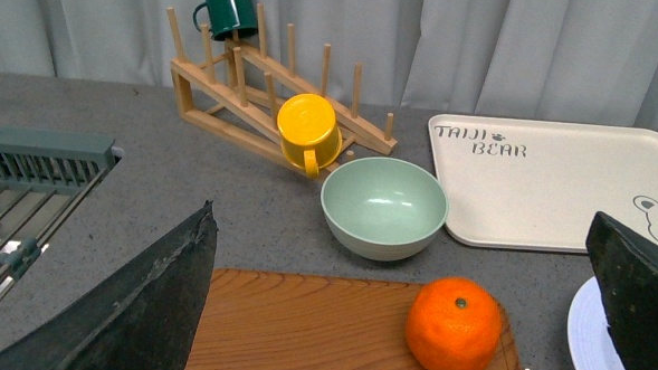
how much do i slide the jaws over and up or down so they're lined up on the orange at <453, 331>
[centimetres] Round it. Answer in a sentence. The lateral and vertical move bringing the gripper in line with the orange at <453, 331> is 6 cm right and 22 cm down.
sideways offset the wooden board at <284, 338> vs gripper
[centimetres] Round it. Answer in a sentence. The side offset from the fingertips to the wooden board at <284, 338> works out to 7 cm left.
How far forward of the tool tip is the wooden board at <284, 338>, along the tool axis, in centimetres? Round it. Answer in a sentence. The axial distance from the jaws to the wooden board at <284, 338> is 17 cm.
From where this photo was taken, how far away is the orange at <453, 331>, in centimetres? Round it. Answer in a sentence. The orange at <453, 331> has a depth from the camera of 33 cm.
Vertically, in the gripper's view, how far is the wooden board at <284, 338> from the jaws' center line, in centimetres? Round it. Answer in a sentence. In the end effector frame, the vertical misalignment between the approach axis and the wooden board at <284, 338> is 27 cm down.
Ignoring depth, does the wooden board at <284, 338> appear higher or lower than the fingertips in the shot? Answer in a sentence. The wooden board at <284, 338> is lower in the shot.
